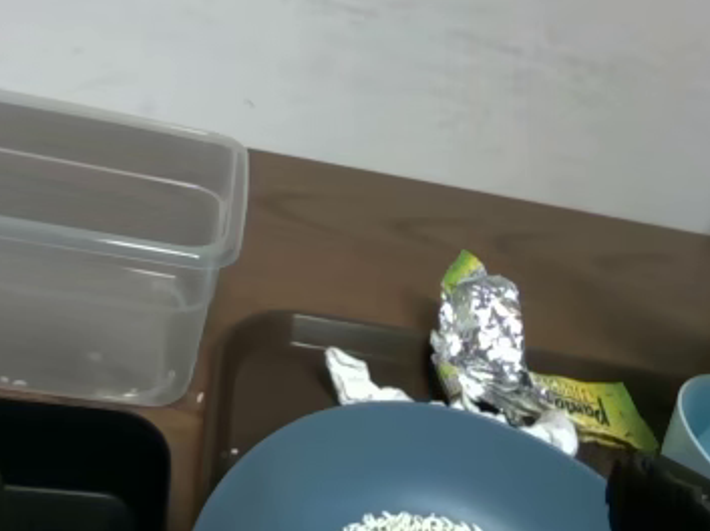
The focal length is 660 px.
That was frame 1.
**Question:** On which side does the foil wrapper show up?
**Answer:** Right.

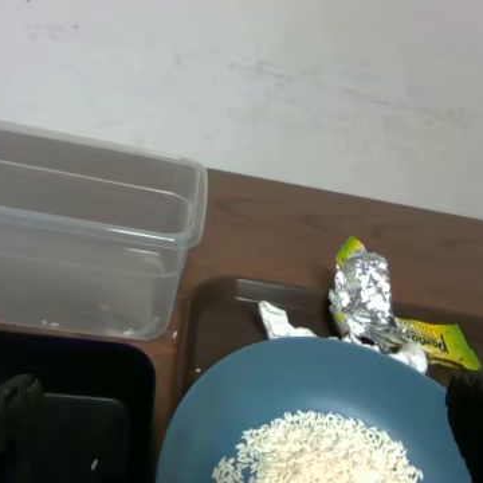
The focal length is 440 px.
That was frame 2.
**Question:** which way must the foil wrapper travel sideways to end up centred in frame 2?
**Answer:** Left.

